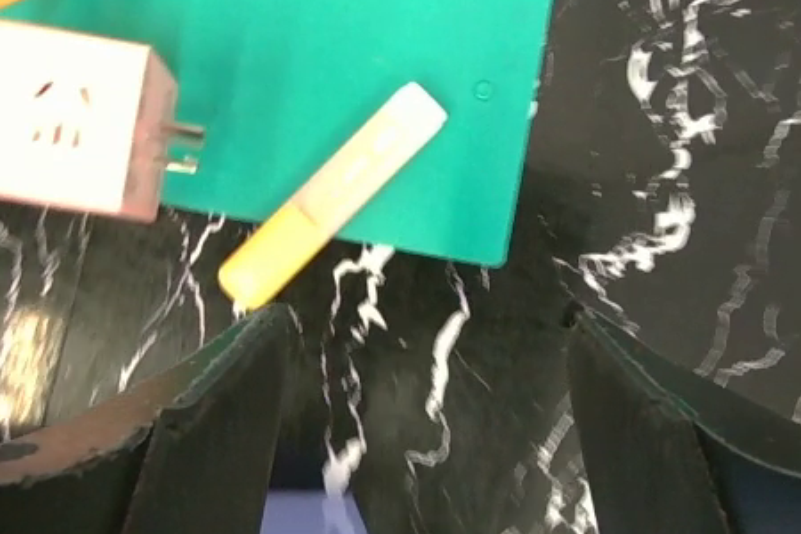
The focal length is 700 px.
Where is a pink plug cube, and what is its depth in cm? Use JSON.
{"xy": [61, 114], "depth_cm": 23.5}
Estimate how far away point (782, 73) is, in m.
0.353
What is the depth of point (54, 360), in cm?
28.9
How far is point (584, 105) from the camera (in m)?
0.334
